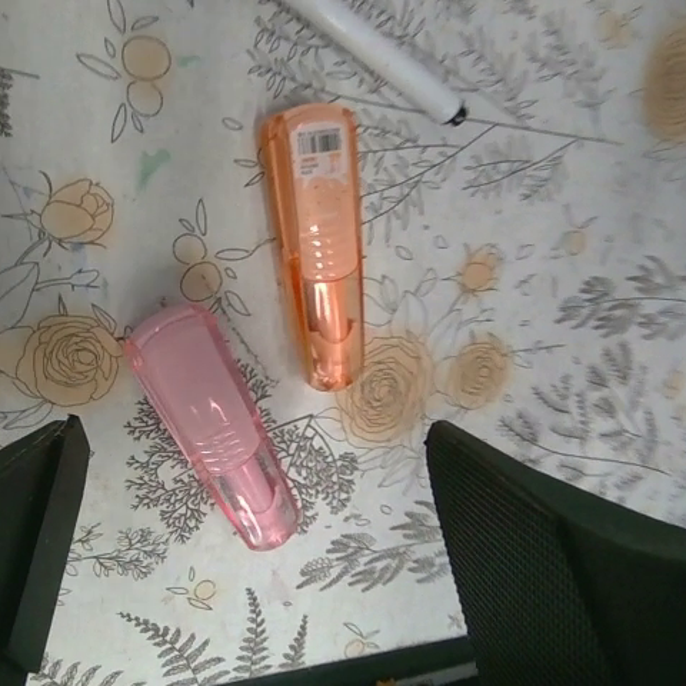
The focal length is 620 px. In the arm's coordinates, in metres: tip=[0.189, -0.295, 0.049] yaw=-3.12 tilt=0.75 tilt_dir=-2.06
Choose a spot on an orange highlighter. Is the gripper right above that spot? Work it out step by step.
Orange highlighter: pixel (306, 136)
Spot straight below the gripper: (215, 396)
Error right in the image ≈ 0.028 m
Error up in the image ≈ 0.070 m
Image right, in the arm's axes = (cos(yaw), sin(yaw)) = (cos(-3.12), sin(-3.12)) = (-1.000, -0.022)
Image up, in the arm's axes = (-sin(yaw), cos(yaw)) = (0.022, -1.000)
Move = error right * image right + error up * image up = 0.028 * (-1.000, -0.022) + 0.070 * (0.022, -1.000) = (-0.026, -0.071) m
New position = tip + move = (0.189, -0.295) + (-0.026, -0.071) = (0.163, -0.366) m
Distance to move = sqrt((-0.026)^2 + (-0.071)^2) = 0.076 m
Lined up (within 0.02 m)? 0.076 >= 0.02, so no
